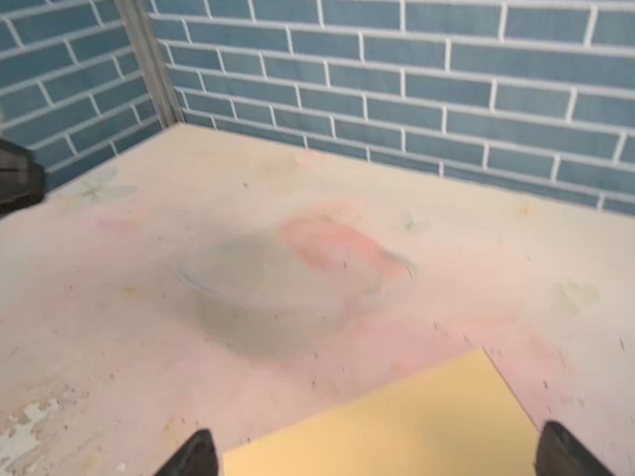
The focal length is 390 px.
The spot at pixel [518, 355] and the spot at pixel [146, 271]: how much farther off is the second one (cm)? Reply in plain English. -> Approximately 15.5 cm.
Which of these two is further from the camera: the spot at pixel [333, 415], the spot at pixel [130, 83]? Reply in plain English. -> The spot at pixel [130, 83] is deeper.
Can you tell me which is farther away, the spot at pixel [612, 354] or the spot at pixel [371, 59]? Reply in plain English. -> The spot at pixel [371, 59] sits farther back.
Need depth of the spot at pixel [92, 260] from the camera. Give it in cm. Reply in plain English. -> Looks like 51.3 cm.
